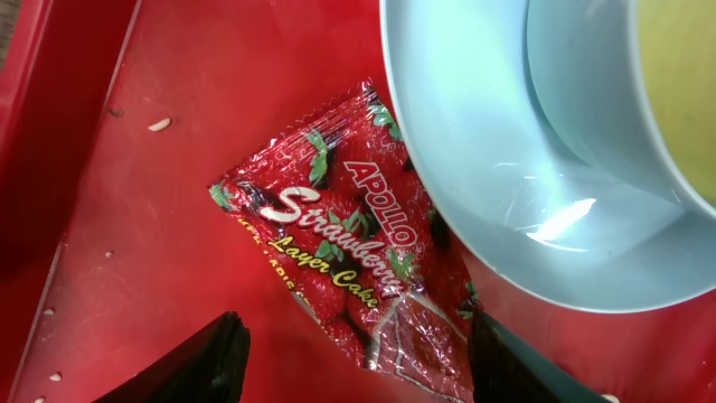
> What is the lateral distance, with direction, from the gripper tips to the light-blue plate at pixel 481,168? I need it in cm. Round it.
right by 4
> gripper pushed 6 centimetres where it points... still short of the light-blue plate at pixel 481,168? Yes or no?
no
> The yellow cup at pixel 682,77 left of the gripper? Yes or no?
no
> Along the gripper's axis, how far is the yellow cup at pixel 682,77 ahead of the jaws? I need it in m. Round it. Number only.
0.01
